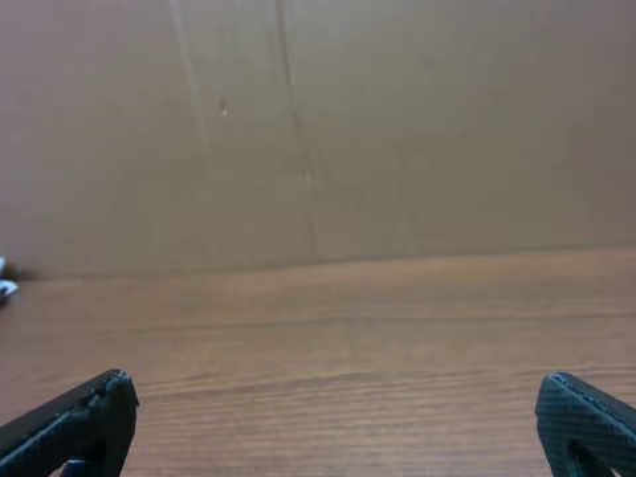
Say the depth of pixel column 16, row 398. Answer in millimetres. Roughly 463 mm.
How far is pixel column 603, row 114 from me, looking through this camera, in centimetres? Approximately 51.6 cm.
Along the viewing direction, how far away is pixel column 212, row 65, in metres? It's 0.585 m away.
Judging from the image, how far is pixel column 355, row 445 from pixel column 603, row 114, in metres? I get 0.489 m.
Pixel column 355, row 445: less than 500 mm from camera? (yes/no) yes
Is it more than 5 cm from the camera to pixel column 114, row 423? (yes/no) yes
